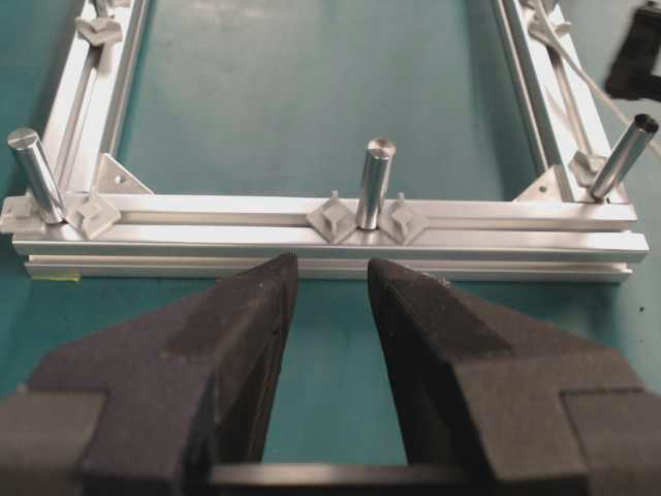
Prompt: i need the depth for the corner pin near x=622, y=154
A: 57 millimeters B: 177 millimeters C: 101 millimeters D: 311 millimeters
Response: D

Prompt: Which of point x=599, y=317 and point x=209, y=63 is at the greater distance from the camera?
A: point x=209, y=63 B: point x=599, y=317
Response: A

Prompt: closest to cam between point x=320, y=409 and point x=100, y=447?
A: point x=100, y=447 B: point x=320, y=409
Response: A

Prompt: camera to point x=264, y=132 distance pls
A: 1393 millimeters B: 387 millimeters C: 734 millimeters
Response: B

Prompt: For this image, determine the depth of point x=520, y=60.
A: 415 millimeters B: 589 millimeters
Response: A

